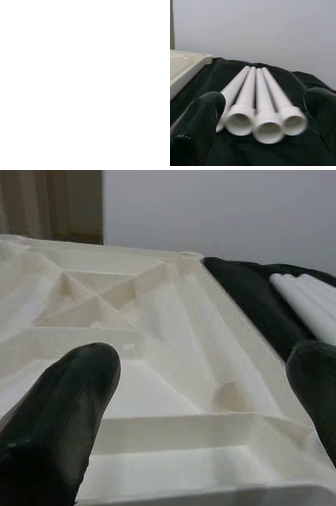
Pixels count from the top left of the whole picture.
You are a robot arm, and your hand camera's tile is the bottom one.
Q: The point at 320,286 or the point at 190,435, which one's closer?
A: the point at 190,435
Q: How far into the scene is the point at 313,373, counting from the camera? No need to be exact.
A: 83 mm
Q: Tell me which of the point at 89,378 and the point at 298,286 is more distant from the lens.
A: the point at 298,286
